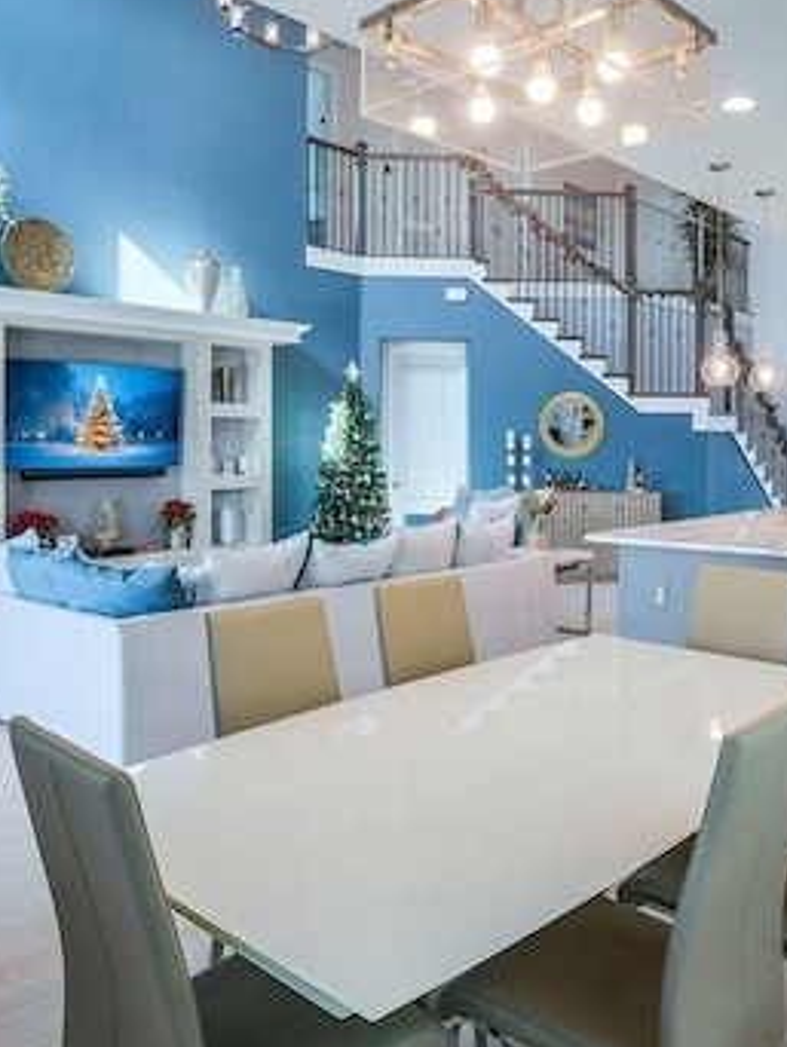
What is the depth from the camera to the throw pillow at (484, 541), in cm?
532.8
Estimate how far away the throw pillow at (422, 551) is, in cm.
493.4
